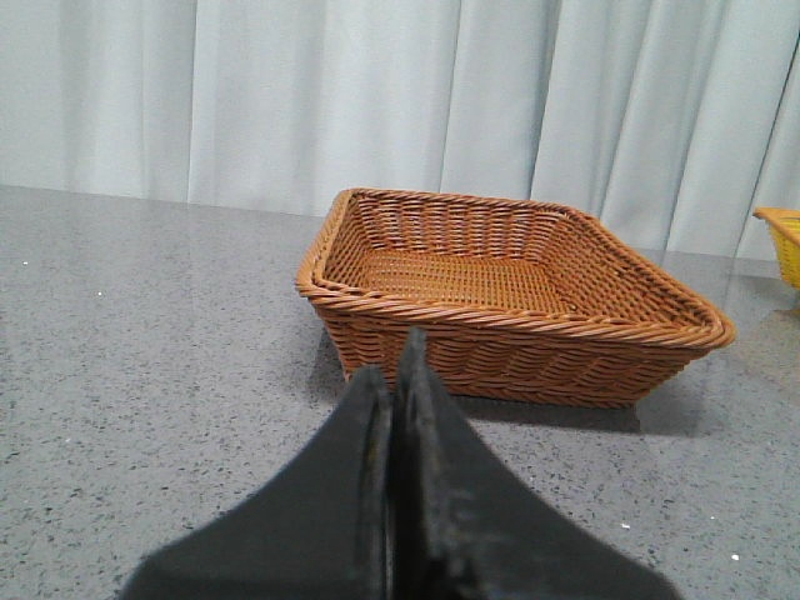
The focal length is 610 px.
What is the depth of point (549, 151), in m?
0.762
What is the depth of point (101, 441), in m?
0.289
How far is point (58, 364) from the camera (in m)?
0.356
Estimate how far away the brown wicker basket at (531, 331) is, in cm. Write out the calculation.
Actual size ≈ 23.7 cm
Opposite edges: (298, 277), (729, 321)
Size in pixels = √((729 − 298)² + (321 − 277)²) = 433 px
Depth = focal length × actual size ÷ size in pixels = 610 × 23.7 ÷ 433 = 33.4 cm
